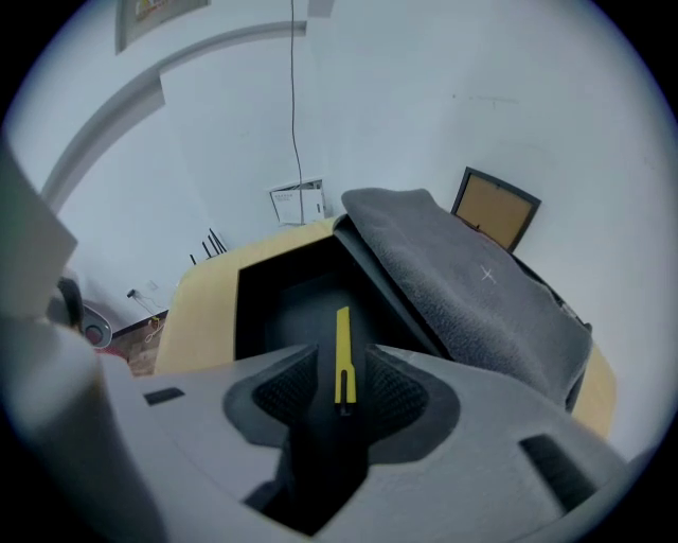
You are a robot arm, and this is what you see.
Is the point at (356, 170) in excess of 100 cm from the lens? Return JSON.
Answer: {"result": false}
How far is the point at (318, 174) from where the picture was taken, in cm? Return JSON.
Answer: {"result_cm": 79.0}
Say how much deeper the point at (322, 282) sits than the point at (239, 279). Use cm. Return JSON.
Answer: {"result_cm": 4.8}
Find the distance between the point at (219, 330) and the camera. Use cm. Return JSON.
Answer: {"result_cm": 17.2}
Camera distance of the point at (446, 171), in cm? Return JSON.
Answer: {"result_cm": 28.1}
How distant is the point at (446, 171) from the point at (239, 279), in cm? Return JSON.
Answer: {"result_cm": 42.8}
